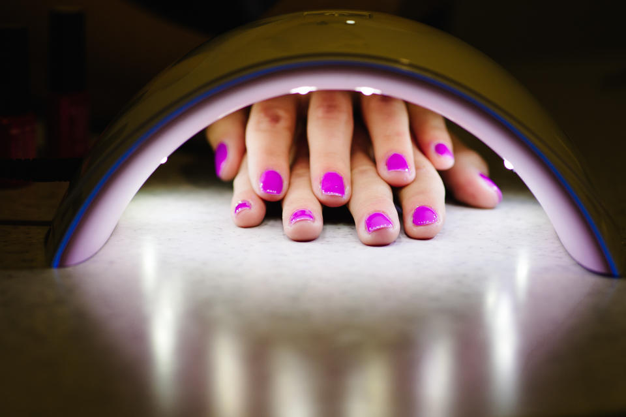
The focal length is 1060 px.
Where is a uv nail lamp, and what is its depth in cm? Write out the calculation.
Location: (336, 66)
Edge pixels: (120, 117), (555, 124)
Apparent size = sqrt((555 - 120)^2 + (124 - 117)^2) = 435 px
True size ≈ 15.5 cm
Distance from the camera = focal length * true size / apparent size = 1060 * 15.5 / 435 = 37.8 cm
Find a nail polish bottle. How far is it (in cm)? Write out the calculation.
Location: (67, 85)
Edge pixels: (66, 8), (68, 156)
Apparent size = sqrt((68 - 66)^2 + (156 - 8)^2) = 148 px
True size ≈ 7.2 cm
Distance from the camera = focal length * true size / apparent size = 1060 * 7.2 / 148 = 51.6 cm
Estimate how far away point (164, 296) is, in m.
0.381
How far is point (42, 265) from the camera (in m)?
0.402
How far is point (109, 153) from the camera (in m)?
0.379
